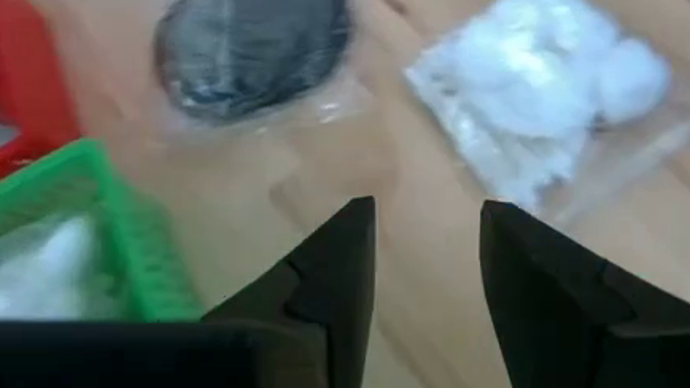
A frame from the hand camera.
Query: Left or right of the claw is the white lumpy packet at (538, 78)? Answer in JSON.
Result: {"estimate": "right"}
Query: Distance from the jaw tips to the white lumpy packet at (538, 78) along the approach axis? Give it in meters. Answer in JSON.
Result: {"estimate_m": 0.095}
